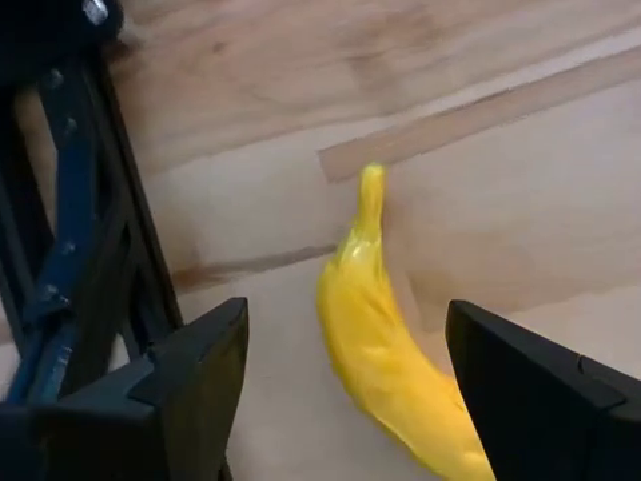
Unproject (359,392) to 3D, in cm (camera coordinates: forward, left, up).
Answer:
(15.4, -1.4, -5.4)

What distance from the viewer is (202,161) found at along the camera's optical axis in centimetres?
20.0

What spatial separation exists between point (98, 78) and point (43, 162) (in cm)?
5.0

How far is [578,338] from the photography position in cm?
17.7

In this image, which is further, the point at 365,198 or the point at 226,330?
the point at 365,198

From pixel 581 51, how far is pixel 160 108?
18.1cm

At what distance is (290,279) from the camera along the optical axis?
0.197 metres

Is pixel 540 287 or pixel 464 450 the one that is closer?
pixel 464 450

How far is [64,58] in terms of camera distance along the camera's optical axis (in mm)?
183

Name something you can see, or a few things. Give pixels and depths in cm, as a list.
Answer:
- yellow banana (391,358): 15.5 cm

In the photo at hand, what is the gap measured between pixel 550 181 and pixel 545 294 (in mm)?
47

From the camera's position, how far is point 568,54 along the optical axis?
171mm

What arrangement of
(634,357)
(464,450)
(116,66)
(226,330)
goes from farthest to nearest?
(116,66) > (634,357) > (464,450) > (226,330)

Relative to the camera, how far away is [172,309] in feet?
0.656

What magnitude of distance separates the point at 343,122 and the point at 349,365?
10.2 centimetres

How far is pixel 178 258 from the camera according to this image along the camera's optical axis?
0.677 ft

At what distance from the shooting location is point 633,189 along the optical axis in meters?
0.170

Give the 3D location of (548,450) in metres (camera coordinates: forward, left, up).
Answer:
(0.069, -0.036, -0.034)
